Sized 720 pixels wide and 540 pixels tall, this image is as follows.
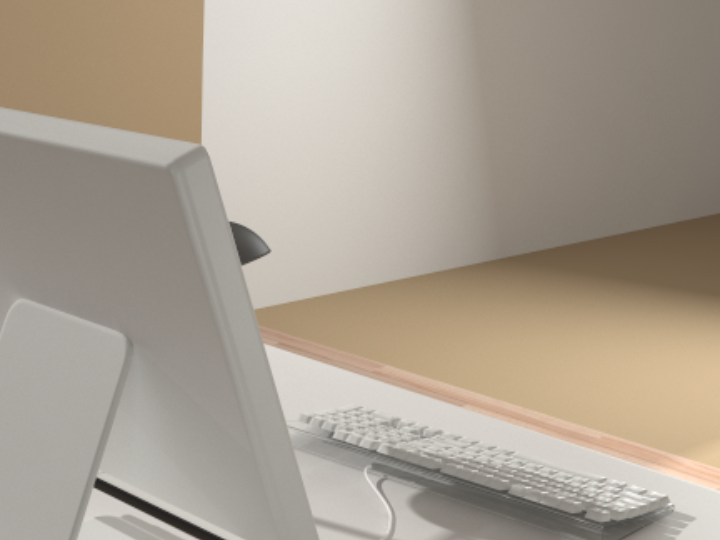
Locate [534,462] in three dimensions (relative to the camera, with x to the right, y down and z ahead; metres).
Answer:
(0.20, 0.21, 1.69)

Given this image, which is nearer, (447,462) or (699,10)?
(447,462)

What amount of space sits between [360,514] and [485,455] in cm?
19

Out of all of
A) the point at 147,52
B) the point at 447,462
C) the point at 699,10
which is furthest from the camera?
the point at 699,10

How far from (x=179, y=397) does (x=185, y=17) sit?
12.0 feet

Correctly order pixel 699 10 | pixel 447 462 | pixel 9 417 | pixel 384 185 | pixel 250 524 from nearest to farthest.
pixel 250 524, pixel 9 417, pixel 447 462, pixel 384 185, pixel 699 10

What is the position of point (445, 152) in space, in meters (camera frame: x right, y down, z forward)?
(0.34, -0.46, 5.78)

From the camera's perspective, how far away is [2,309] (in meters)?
1.47

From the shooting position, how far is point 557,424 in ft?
13.3

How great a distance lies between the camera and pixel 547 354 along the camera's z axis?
15.6 feet

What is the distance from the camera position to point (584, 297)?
5.49 meters

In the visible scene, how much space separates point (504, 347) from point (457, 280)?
3.05 feet

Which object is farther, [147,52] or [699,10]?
[699,10]

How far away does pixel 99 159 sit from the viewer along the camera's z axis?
3.92ft

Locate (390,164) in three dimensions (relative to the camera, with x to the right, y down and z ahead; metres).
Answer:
(0.12, -0.40, 5.58)

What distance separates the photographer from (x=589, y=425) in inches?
160

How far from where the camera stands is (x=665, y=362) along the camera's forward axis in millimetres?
4671

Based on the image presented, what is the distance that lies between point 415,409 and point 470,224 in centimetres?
407

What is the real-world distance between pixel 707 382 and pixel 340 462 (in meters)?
2.95

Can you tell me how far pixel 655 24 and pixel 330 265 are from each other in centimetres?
216

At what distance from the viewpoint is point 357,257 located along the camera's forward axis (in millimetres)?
5547

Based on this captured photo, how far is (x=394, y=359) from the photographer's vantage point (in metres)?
4.66
